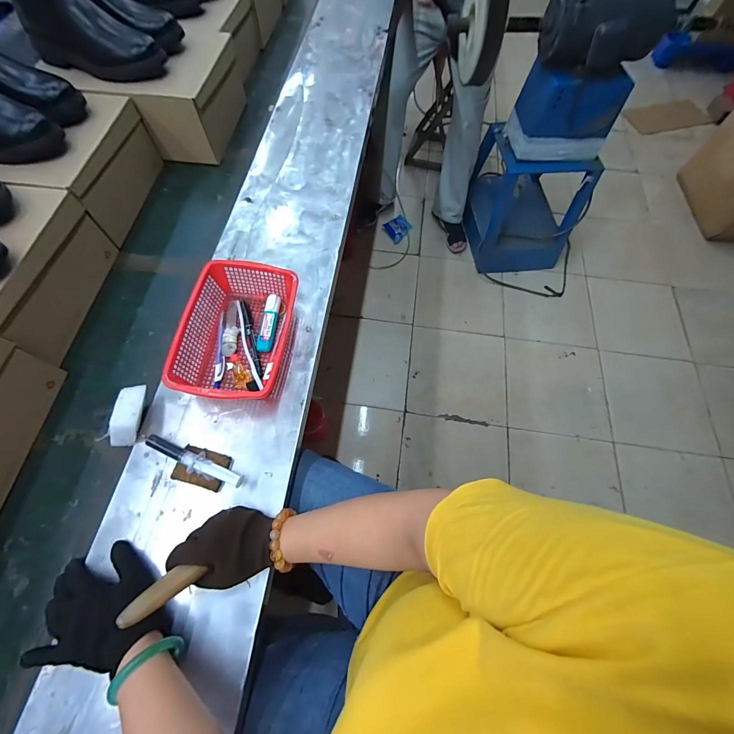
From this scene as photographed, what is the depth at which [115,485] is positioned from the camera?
0.453 meters

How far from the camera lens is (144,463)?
18.38 inches

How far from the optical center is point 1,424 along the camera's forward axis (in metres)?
0.455

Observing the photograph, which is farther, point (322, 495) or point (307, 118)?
point (307, 118)

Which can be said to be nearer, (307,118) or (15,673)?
(15,673)

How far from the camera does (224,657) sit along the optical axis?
0.389 metres

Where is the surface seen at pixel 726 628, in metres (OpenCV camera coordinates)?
(0.118, 0.085, 0.109)

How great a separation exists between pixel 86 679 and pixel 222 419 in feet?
1.043

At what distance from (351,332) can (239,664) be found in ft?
3.882

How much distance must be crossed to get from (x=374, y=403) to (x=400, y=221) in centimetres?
96.8

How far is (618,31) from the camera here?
0.906 m

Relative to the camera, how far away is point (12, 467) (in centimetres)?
47.9

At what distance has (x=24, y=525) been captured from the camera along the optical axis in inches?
17.93

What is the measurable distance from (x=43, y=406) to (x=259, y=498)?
1.231 feet

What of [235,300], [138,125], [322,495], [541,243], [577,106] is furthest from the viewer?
[541,243]

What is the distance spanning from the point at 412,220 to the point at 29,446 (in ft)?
5.530

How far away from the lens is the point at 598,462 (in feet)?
4.092

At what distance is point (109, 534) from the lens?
0.427 m

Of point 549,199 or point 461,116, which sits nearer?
point 461,116

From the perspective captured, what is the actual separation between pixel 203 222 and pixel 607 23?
1.200m

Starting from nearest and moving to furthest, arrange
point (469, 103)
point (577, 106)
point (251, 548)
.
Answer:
point (251, 548) → point (577, 106) → point (469, 103)

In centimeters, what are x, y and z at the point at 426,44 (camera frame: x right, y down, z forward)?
(23.2, -126.1, 129.8)

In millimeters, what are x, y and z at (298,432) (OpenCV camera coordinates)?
(-104, 99, 502)
